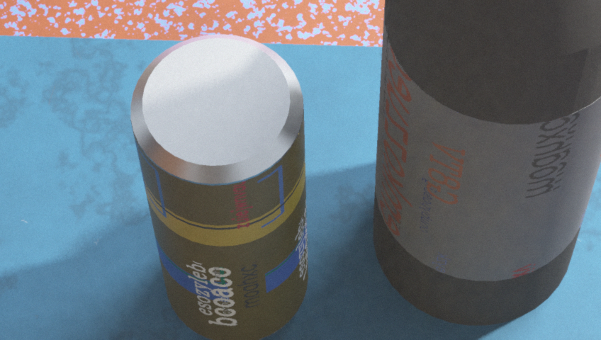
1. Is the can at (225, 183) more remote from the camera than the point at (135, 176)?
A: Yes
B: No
B
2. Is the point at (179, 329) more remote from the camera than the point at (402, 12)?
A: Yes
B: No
A
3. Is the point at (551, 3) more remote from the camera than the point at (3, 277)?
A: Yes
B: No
B
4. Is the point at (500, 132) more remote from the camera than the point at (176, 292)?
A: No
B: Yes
A
